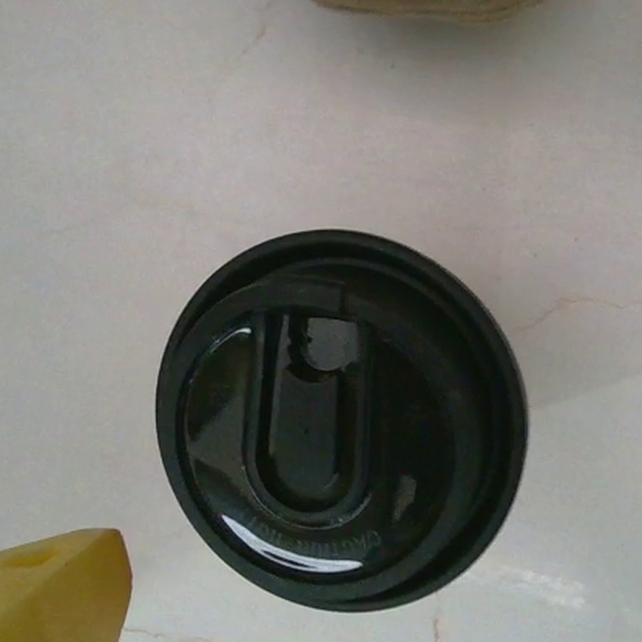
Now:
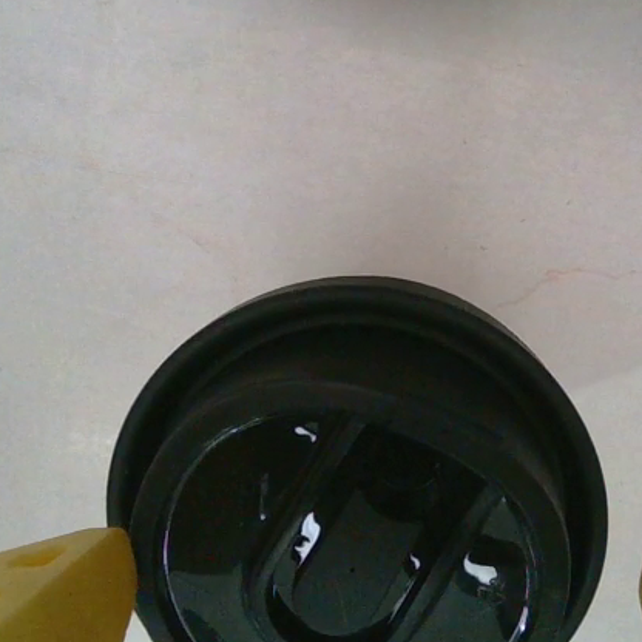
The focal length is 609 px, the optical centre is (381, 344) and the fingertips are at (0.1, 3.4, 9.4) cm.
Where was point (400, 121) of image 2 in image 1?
[430, 173]
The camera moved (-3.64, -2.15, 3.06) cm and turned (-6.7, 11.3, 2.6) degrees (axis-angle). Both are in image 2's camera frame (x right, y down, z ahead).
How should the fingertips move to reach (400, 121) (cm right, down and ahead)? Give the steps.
In image 1: (430, 173)
Lens distortion: small
With the camera's turn undone = (430, 173) rotated by (6.7, -11.3, -2.6) degrees = (299, 93)
Shift in x = 299 - 400 = -101 px
Pixels from centre = 299 - 381 = -82 px
Depth = (focal length · move right - pixels from centre · move ahead) / shift = (609 · (-3.64) - (-82) · 3.06) / (-101) = (-2216.76 - (-250.92)) / (-101) = -1965.84 / (-101) = 19.5 cm
Right of the camera = (x - centre x) · depth / focal length = (400 - 381) · 19.5 / 609 = 0.6 cm
Down from the camera = (y - centre y) · depth / focal length = (121 - 344) · 19.5 / 609 = -7.1 cm
From the fingertips = (right, down, depth) - fingertips = (0.6, -7.1, 19.5) - (0.1, 3.4, 9.4) = (0.5, -10.5, 10.1) cm
If I closed now, would that point be between the fingertips? no
